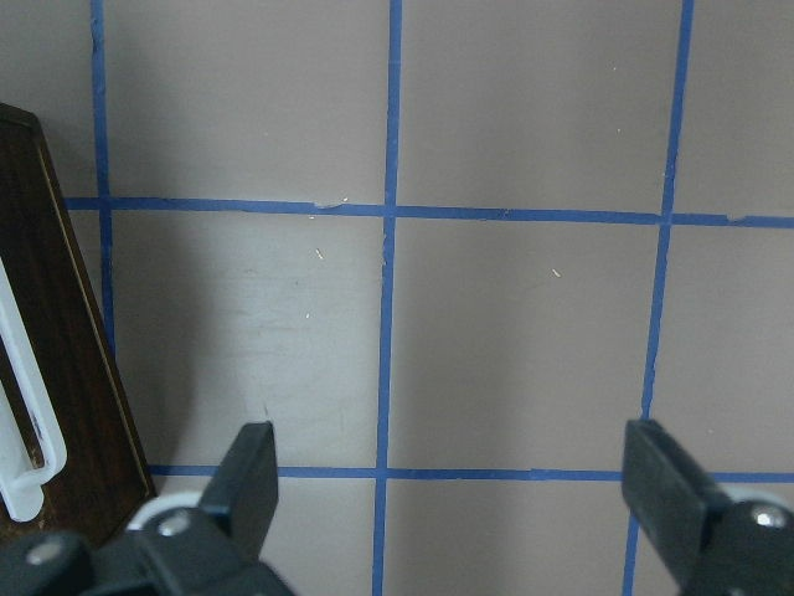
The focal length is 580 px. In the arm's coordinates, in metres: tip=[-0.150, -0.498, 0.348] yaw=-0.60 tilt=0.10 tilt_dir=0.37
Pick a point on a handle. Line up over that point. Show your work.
Handle: at (20, 478)
Going straight down, the gripper lands at: (408, 290)
Gap right in the image: about -0.233 m
Gap up in the image: about -0.085 m
Image right, in the arm's axes = (cos(yaw), sin(yaw)) = (cos(-0.60), sin(-0.60)) = (0.825, -0.565)
Image up, in the arm's axes = (-sin(yaw), cos(yaw)) = (0.565, 0.825)
Move = gap right * image right + gap up * image up = -0.233 * (0.825, -0.565) + (-0.085) * (0.565, 0.825) = (-0.240, 0.062) m
Target = tip + move = (-0.150, -0.498) + (-0.240, 0.062) = (-0.390, -0.436) m
Length of the move = sqrt((-0.240)^2 + 0.062^2) = 0.248 m
Lined up before moving (within 0.02 m)? 0.248 >= 0.02, so no
